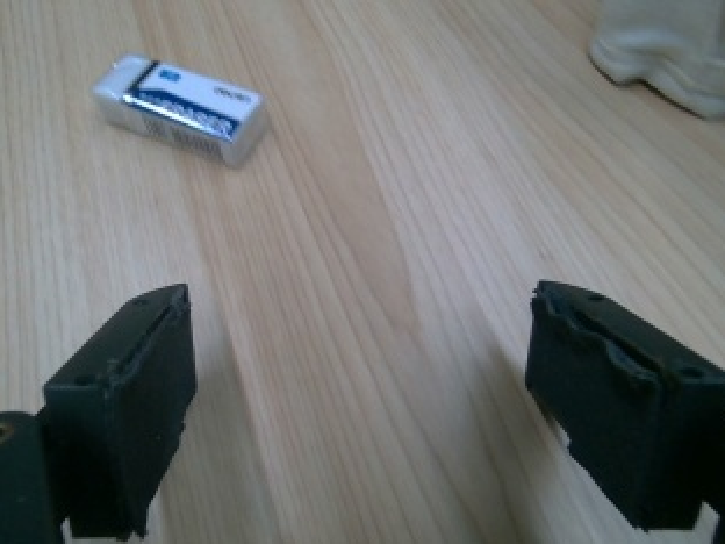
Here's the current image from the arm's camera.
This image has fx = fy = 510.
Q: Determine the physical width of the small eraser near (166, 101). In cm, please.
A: roughly 1.9 cm
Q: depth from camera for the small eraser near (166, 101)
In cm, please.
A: roughly 12.7 cm
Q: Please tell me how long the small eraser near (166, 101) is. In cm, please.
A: roughly 4.4 cm
